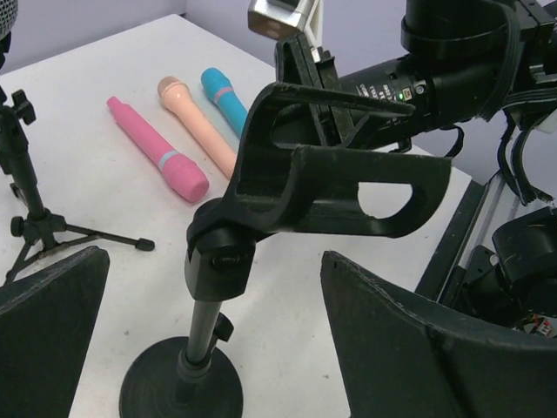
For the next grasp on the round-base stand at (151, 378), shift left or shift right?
left
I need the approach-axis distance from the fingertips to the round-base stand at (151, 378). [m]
0.021
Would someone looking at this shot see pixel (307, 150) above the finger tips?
yes
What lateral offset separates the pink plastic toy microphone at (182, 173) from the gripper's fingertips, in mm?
53 to the left
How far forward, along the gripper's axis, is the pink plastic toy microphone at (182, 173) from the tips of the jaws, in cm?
26.8
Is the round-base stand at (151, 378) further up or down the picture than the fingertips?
down
